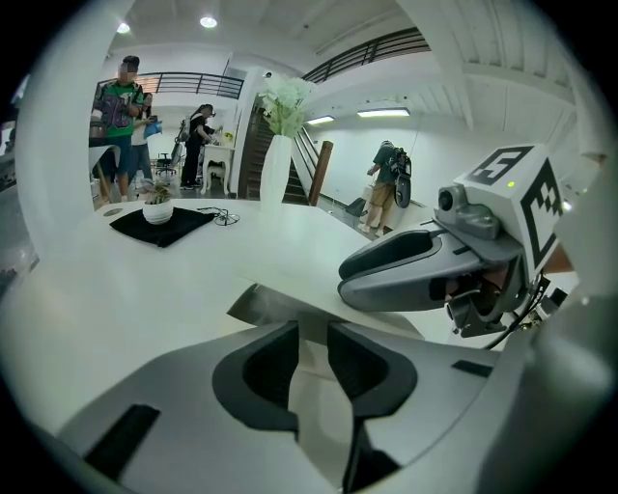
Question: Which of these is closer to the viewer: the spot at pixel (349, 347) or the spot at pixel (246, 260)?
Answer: spot at pixel (349, 347)

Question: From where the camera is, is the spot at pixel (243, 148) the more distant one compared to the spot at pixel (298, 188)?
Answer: No.

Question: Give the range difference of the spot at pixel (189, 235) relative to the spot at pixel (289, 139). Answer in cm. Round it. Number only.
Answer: -11

